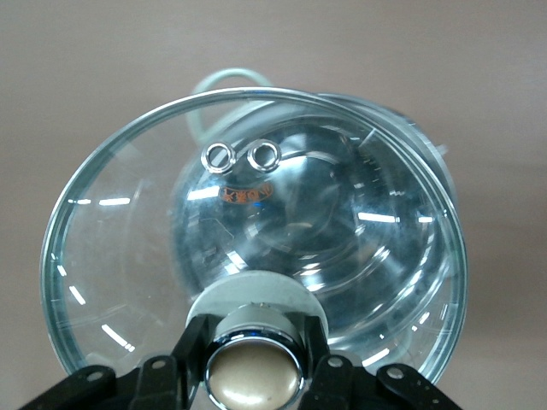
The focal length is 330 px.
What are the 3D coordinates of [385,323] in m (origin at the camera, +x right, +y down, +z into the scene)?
(0.070, 0.073, 0.211)

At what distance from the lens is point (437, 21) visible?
34.7 centimetres

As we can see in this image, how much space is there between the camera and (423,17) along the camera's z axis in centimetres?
34.6

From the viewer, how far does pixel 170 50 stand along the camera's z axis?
1.157 ft

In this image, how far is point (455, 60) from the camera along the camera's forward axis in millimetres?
357

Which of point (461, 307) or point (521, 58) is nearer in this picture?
point (461, 307)

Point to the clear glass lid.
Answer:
[128, 255]

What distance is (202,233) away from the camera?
0.846 ft

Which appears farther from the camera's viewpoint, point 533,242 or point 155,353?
point 533,242

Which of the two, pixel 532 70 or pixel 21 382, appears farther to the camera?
pixel 21 382

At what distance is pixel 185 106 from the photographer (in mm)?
166

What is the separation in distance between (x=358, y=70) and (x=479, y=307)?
0.345m

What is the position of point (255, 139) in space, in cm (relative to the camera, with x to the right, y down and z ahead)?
(-1.4, -4.7, 22.7)

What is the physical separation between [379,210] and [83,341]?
0.206m

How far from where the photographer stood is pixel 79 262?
0.656ft

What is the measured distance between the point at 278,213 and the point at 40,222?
1.055ft

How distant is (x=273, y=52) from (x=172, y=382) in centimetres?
33.7

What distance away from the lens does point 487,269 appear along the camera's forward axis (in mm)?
425
